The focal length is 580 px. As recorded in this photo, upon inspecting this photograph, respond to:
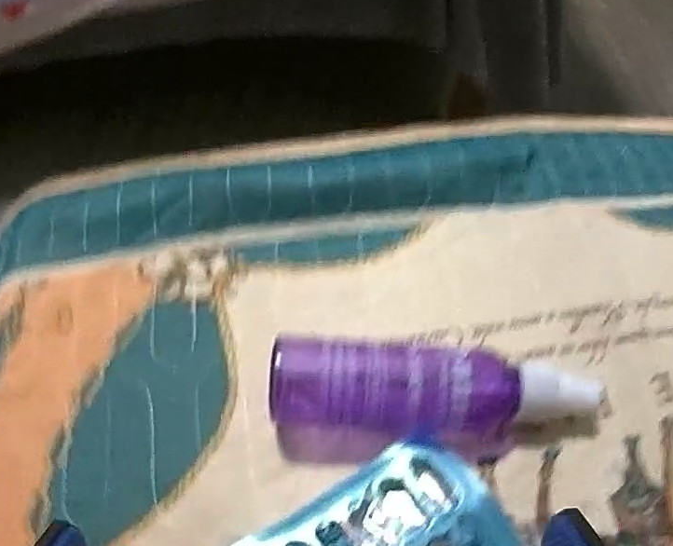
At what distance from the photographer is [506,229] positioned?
273 mm

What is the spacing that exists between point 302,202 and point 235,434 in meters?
0.116

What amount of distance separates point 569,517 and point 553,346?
0.481 ft

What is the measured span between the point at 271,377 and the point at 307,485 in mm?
42

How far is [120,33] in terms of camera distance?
21.50 inches

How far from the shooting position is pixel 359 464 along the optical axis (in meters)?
0.202

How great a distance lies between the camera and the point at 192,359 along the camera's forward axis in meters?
0.230

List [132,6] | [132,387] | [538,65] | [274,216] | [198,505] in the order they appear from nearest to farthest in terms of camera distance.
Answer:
[198,505], [132,387], [274,216], [132,6], [538,65]

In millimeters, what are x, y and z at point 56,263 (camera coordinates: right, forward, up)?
(-137, 260, 9)

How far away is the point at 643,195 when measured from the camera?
0.955 ft

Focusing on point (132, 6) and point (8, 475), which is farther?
point (132, 6)

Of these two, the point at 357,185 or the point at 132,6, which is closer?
the point at 357,185

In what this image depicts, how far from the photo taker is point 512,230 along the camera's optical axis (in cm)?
27.2

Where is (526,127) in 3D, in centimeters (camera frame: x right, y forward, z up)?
(10.9, 31.5, 8.7)

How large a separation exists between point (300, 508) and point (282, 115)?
0.589m

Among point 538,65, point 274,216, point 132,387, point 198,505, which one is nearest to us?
point 198,505

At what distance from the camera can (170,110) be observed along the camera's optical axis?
2.359ft

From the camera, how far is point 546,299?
0.249 m

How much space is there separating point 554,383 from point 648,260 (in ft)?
0.365

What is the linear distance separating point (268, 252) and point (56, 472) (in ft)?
0.441

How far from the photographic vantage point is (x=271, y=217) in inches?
10.65

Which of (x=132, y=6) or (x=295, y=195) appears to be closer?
(x=295, y=195)

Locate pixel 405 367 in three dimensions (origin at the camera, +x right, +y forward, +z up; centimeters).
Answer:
(2.4, 19.5, -3.2)
